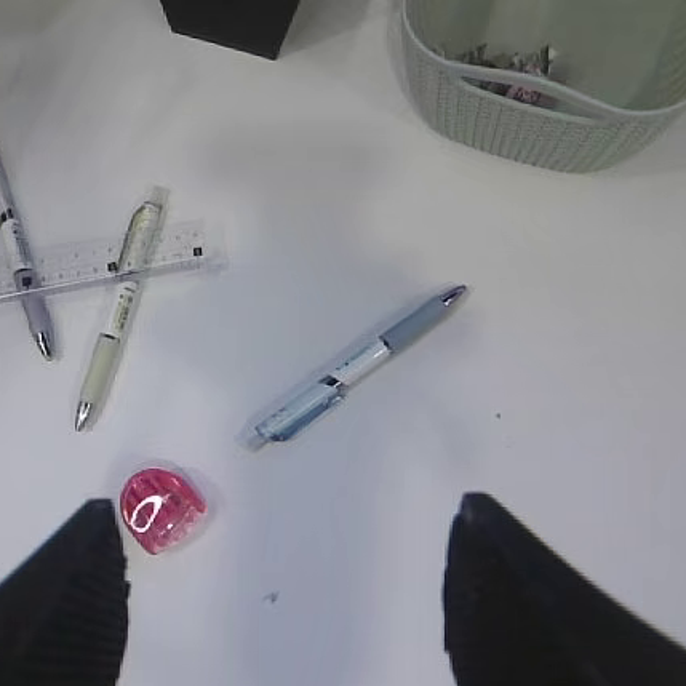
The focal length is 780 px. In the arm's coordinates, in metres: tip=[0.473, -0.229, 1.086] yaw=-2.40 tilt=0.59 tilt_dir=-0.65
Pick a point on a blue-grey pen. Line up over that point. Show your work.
Blue-grey pen: pixel (307, 406)
Spot straight below the gripper: (336, 484)
Error right in the picture ~ -0.015 m
Error up in the picture ~ 0.041 m
Picture right, in the arm's axes = (cos(yaw), sin(yaw)) = (cos(-2.40), sin(-2.40)) = (-0.737, -0.675)
Picture up, in the arm's axes = (-sin(yaw), cos(yaw)) = (0.675, -0.737)
Move = error right * picture right + error up * picture up = -0.015 * (-0.737, -0.675) + 0.041 * (0.675, -0.737) = (0.039, -0.020) m
New position = tip + move = (0.473, -0.229) + (0.039, -0.020) = (0.512, -0.249) m
Length of the move = sqrt(0.039**2 + (-0.020)**2) = 0.044 m
Lined up already (within 0.02 m)? 0.044 >= 0.02, so no
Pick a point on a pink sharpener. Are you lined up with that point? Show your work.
Pink sharpener: pixel (162, 507)
Spot straight below the gripper: (336, 484)
Error right in the picture ~ -0.090 m
Error up in the picture ~ -0.011 m
Picture right, in the arm's axes = (cos(yaw), sin(yaw)) = (cos(-2.40), sin(-2.40)) = (-0.737, -0.675)
Picture up, in the arm's axes = (-sin(yaw), cos(yaw)) = (0.675, -0.737)
Move = error right * picture right + error up * picture up = -0.090 * (-0.737, -0.675) + (-0.011) * (0.675, -0.737) = (0.059, 0.069) m
New position = tip + move = (0.473, -0.229) + (0.059, 0.069) = (0.532, -0.160) m
Length of the move = sqrt(0.059**2 + 0.069**2) = 0.091 m
Lined up (within 0.02 m)? 0.091 >= 0.02, so no
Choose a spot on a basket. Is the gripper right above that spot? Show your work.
Basket: pixel (638, 56)
Spot straight below the gripper: (336, 484)
Error right in the picture ~ 0.176 m
Error up in the picture ~ 0.243 m
Picture right, in the arm's axes = (cos(yaw), sin(yaw)) = (cos(-2.40), sin(-2.40)) = (-0.737, -0.675)
Picture up, in the arm's axes = (-sin(yaw), cos(yaw)) = (0.675, -0.737)
Move = error right * picture right + error up * picture up = 0.176 * (-0.737, -0.675) + 0.243 * (0.675, -0.737) = (0.034, -0.298) m
New position = tip + move = (0.473, -0.229) + (0.034, -0.298) = (0.507, -0.527) m
Length of the move = sqrt(0.034**2 + (-0.298)**2) = 0.300 m
Lined up (within 0.02 m)? 0.300 >= 0.02, so no
